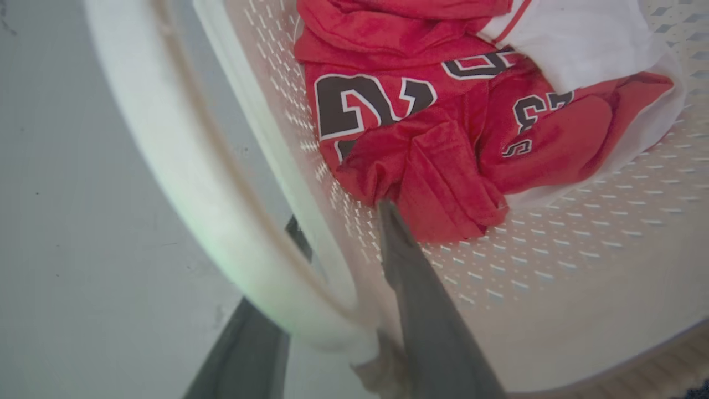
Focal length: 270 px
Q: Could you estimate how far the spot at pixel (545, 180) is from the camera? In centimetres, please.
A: About 18.8 centimetres.
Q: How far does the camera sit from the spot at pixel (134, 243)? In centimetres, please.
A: That's 23.3 centimetres.
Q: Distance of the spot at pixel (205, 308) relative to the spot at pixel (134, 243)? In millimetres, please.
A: My estimate is 85 millimetres.
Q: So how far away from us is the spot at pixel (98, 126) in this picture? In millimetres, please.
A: Maybe 219 millimetres.
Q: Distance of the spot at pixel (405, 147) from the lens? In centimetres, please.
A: Estimated at 18.7 centimetres.
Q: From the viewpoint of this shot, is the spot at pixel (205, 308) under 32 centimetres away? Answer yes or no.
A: Yes.
